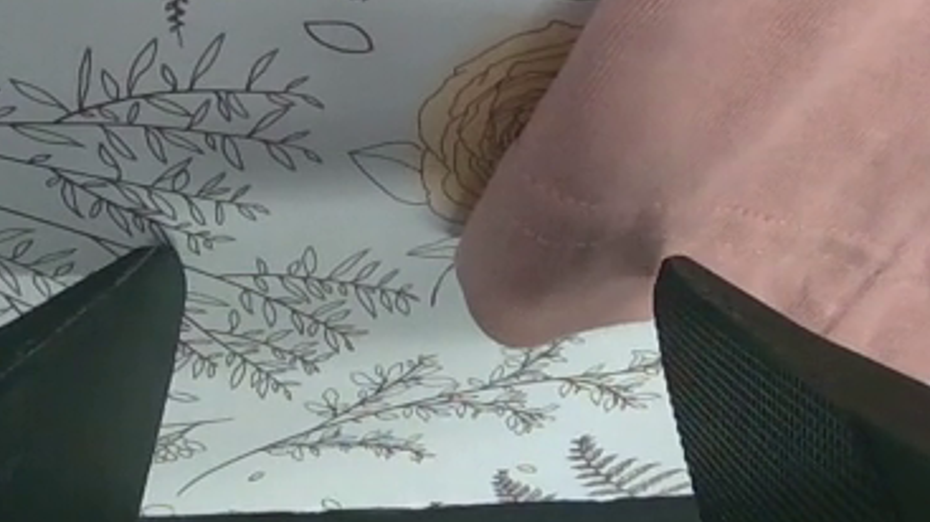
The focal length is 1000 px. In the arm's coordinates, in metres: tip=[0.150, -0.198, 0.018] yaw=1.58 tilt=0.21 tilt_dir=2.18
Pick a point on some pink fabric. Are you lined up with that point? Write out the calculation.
Pink fabric: at (908, 69)
Where the gripper would land: (401, 235)
Error right in the image: about 0.069 m
Error up in the image: about 0.030 m
Image right, in the arm's axes = (cos(yaw), sin(yaw)) = (cos(1.58), sin(1.58)) = (-0.009, 1.000)
Image up, in the arm's axes = (-sin(yaw), cos(yaw)) = (-1.000, -0.009)
Move = error right * image right + error up * image up = 0.069 * (-0.009, 1.000) + 0.030 * (-1.000, -0.009) = (-0.031, 0.069) m
Target = tip + move = (0.150, -0.198) + (-0.031, 0.069) = (0.119, -0.129) m
Distance to move = sqrt((-0.031)^2 + 0.069^2) = 0.076 m
Lined up (within 0.02 m)? 0.076 >= 0.02, so no
